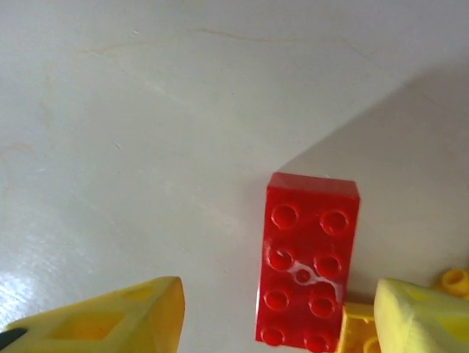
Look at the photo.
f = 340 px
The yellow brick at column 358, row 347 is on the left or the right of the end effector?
Hmm, right.
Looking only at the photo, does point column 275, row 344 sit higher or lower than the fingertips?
Point column 275, row 344 is lower in the photo.
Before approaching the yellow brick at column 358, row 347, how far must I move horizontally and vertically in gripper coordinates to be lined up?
You'd move 0.029 m to the right and 0.040 m down.
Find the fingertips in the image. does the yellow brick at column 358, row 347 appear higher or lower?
The yellow brick at column 358, row 347 is lower in the image.
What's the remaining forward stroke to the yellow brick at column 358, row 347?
Looks like 0.012 m.
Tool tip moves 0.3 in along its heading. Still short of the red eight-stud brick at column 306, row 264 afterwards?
Yes.
